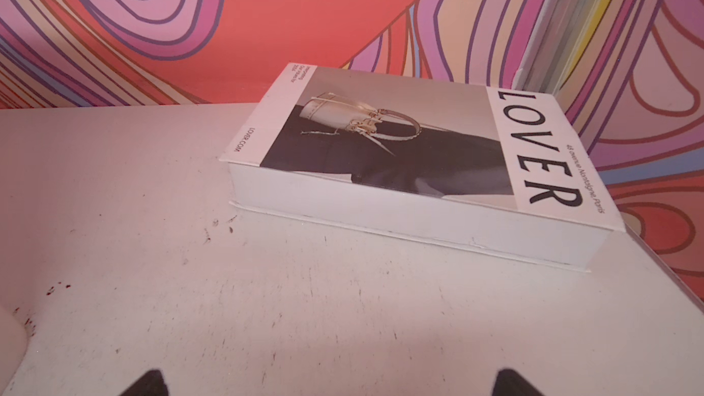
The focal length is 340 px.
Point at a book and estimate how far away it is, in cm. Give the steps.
Pixel: (439, 162)
Opposite edges: (238, 131), (605, 188)
Apparent span = sqrt((605 - 238)^2 + (188 - 131)^2) = 371 px
Actual span ≈ 27.4 cm
Depth = focal length * actual span / apparent span = 340 * 27.4 / 371 = 25.1 cm
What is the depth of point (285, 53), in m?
0.407
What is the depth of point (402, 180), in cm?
23.7
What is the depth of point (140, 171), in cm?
30.1
